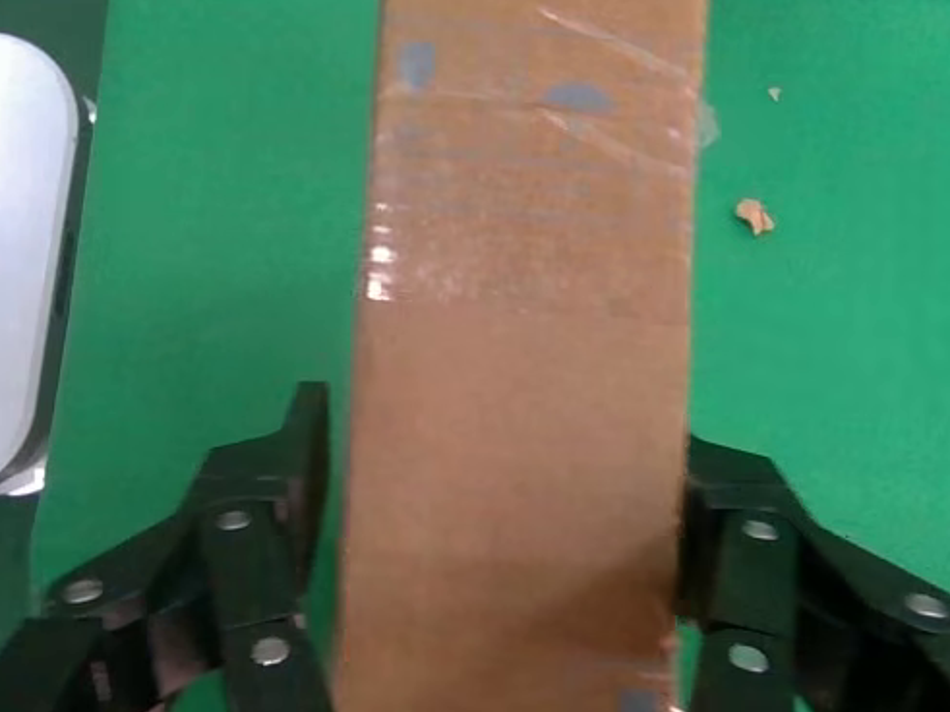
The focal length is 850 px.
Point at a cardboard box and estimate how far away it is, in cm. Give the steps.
Location: (521, 335)
Edge pixels: (357, 342), (688, 362)
Size in pixels = sqrt((688 - 357)^2 + (362 - 342)^2) = 332 px
Actual size: about 4.9 cm
Depth = focal length * actual size / size in pixels = 850 * 4.9 / 332 = 12.5 cm
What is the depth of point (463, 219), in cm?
12.5
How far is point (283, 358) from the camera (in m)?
0.307
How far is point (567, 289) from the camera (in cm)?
12.5
